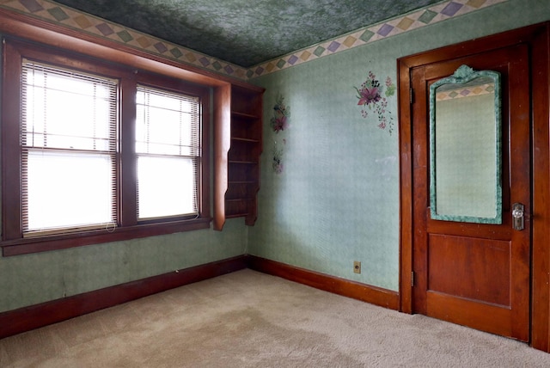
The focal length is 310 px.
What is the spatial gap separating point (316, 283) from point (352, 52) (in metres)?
2.44

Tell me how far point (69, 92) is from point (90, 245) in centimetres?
136

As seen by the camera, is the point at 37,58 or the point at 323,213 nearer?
the point at 37,58

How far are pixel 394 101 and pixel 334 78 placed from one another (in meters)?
0.71

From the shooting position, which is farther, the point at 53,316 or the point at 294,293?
the point at 294,293

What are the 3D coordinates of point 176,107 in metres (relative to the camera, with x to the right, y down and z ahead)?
(-1.11, -0.86, 3.47)

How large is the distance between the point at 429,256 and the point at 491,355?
809 millimetres

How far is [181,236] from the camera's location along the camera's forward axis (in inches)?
138

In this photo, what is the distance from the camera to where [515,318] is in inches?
89.8

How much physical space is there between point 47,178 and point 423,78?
3.30 metres

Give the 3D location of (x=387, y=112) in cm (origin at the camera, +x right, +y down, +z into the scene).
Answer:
(105, -67, 288)

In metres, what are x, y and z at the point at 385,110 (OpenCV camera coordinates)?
(1.03, -0.69, 2.89)

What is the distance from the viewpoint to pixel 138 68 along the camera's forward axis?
3.04m

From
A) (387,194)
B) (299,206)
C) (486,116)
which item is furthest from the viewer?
(299,206)

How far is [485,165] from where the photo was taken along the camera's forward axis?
2.41m

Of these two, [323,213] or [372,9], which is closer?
[372,9]

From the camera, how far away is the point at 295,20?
2865mm

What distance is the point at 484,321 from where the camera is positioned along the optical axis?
7.89 feet

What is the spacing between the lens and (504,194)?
2.33 metres

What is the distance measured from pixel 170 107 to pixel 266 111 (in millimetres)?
1176

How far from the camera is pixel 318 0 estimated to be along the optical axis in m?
2.54

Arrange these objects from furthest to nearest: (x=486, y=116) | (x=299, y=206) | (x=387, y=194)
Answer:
(x=299, y=206) > (x=387, y=194) > (x=486, y=116)

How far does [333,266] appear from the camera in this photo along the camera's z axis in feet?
10.7
